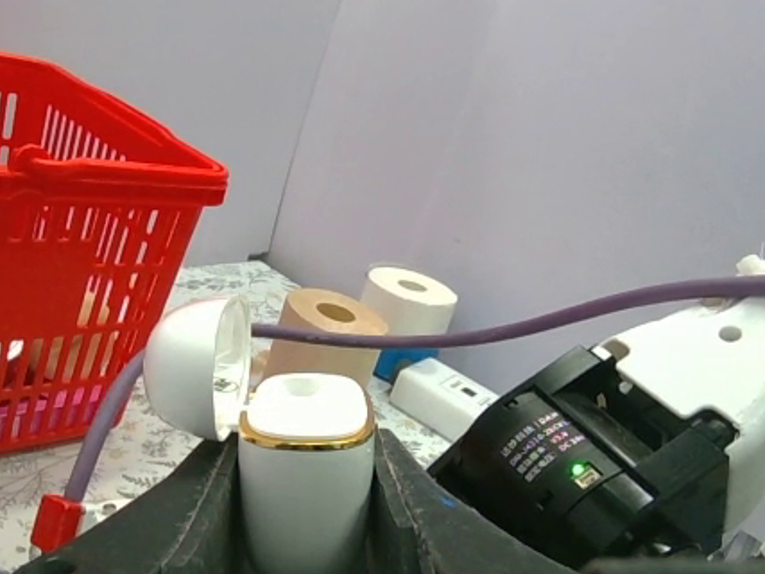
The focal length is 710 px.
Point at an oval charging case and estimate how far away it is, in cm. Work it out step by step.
Position in the image: (305, 429)
Endpoints: (197, 302), (357, 554)
Apparent span = sqrt((357 - 197)^2 + (554 - 302)^2) = 299 px
Real span ≈ 4.9 cm
Distance = focal length * real span / apparent span = 710 * 4.9 / 299 = 11.6 cm
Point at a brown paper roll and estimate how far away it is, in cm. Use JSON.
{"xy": [310, 309], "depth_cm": 68.3}
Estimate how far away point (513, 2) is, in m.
0.811
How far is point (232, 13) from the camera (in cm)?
84.6
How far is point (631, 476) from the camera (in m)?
0.213
